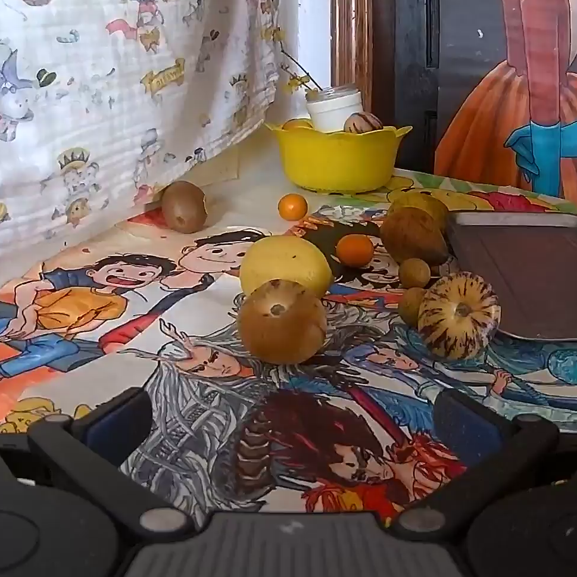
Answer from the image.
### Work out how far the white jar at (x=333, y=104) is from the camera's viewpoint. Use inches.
~22.9in.

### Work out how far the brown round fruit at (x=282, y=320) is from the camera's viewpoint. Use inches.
~9.2in.

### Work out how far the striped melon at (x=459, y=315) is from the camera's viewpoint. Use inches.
~9.3in.

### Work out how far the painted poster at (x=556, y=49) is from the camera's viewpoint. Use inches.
~28.8in.

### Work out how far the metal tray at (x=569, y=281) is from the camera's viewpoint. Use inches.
~13.9in.

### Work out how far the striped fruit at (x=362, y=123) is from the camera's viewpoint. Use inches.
~21.9in.

